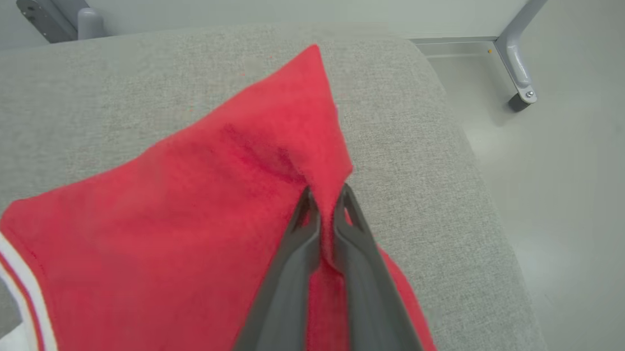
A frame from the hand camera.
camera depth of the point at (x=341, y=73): 24.5 cm
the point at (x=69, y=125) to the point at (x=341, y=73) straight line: 21.6 cm
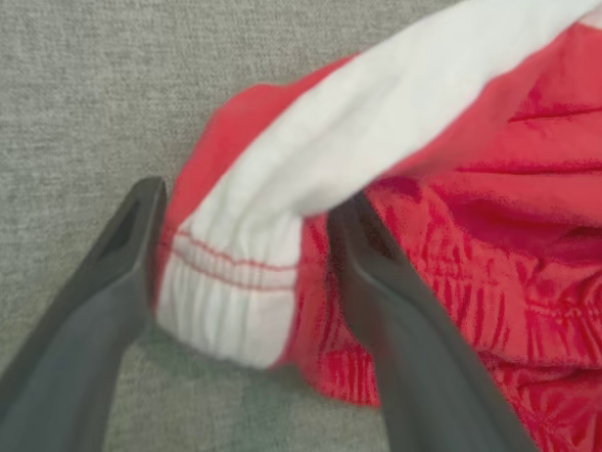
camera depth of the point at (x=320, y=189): 9.1 cm
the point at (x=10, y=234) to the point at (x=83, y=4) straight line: 5.8 cm
